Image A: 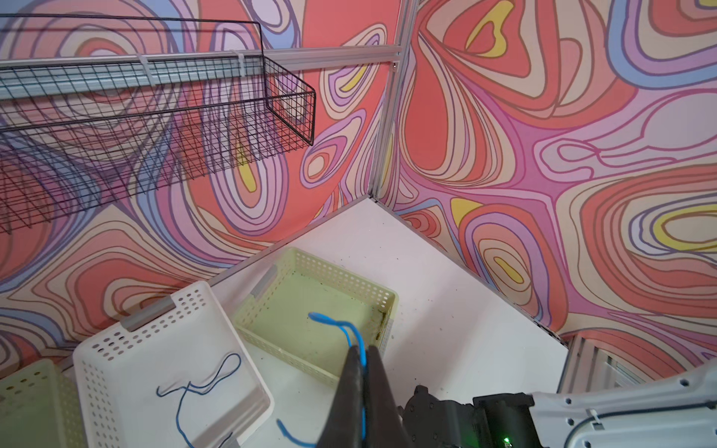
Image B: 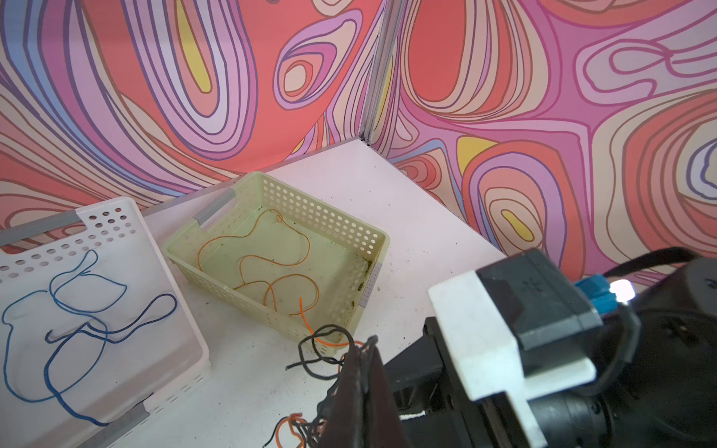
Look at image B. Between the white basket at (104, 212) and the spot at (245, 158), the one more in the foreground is the white basket at (104, 212).
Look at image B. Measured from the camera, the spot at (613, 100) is 42.5cm away.
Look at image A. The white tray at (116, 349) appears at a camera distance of 46.5cm.
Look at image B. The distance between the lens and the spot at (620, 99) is 41.8cm.
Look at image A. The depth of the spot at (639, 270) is 51.7cm.
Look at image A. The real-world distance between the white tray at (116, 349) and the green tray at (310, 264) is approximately 38.8cm.
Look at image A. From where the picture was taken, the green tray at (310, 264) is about 63.5cm away.
